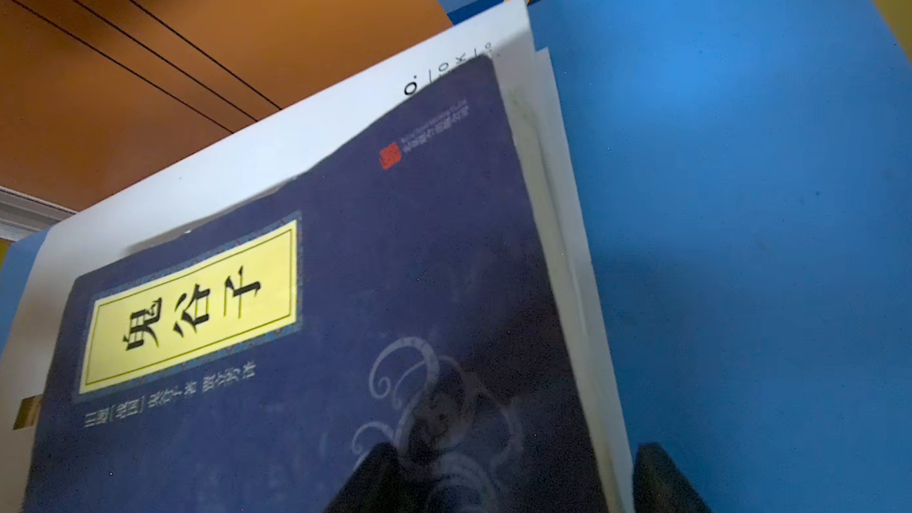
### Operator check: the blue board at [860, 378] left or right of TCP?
From what I can see, right.

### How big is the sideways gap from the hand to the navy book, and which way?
Roughly 4.0 centimetres to the left.

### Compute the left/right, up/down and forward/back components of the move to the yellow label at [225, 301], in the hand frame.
Estimate: 8.5 centimetres to the left, 0.7 centimetres up and 4.6 centimetres forward.

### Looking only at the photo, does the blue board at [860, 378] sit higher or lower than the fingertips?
In the photo, the blue board at [860, 378] appears higher than the fingertips.

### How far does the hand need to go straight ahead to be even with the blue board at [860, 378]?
1.2 centimetres more.

